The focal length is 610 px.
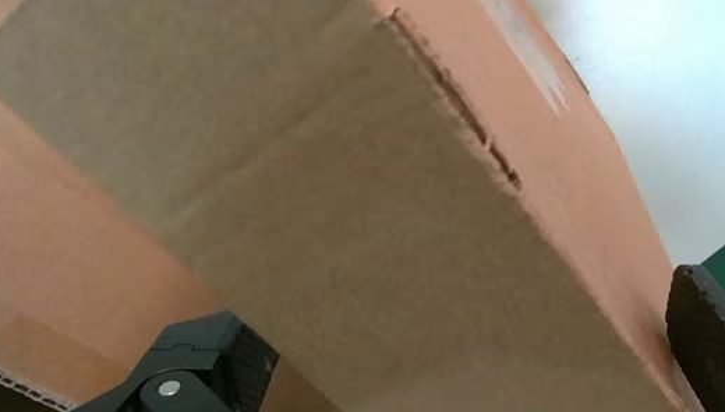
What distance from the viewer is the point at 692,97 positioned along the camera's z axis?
0.309 meters

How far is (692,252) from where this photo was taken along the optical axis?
0.357 meters

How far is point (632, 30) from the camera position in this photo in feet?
0.963

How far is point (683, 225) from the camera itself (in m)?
0.347

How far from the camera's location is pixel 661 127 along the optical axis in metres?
0.317

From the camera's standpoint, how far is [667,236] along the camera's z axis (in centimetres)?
35.2

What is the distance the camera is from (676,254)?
1.174 feet

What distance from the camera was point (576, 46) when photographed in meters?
0.298
